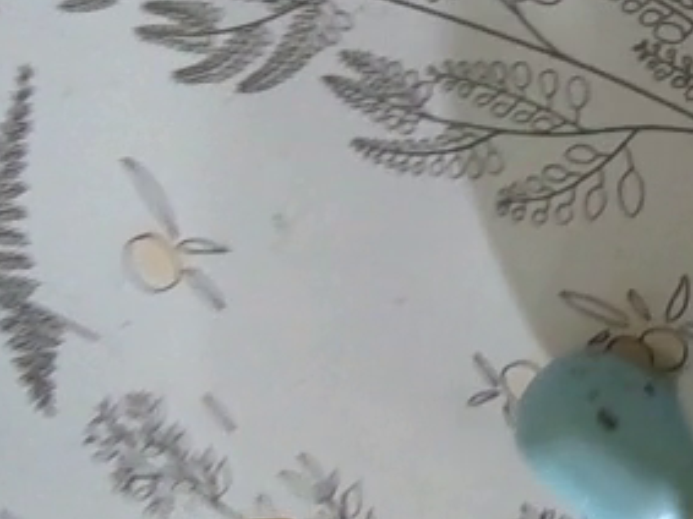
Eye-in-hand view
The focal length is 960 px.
Input: Need depth of the loose pale-blue earbud at x=615, y=446 from the camera.
Output: 96 mm.
Input: If you stretched a string from the loose pale-blue earbud at x=615, y=446 straight to the bench at x=194, y=226, how long would it be?
Output: 60 mm.
Input: Please estimate how far the point at x=106, y=287 lies from the point at x=82, y=324.
Output: 8 mm.
Input: I'm trying to figure out if the bench at x=194, y=226 or the point at x=11, y=441 is closer to the camera. Which?
Output: The bench at x=194, y=226.
Input: From where this photo was taken, how far away is the point at x=82, y=324?
Output: 140 mm.
Input: How much distance separates the camera from the point at x=307, y=483?
Output: 127 mm.
Input: So which is further, the point at x=106, y=287 or the point at x=508, y=427?
Output: The point at x=106, y=287.
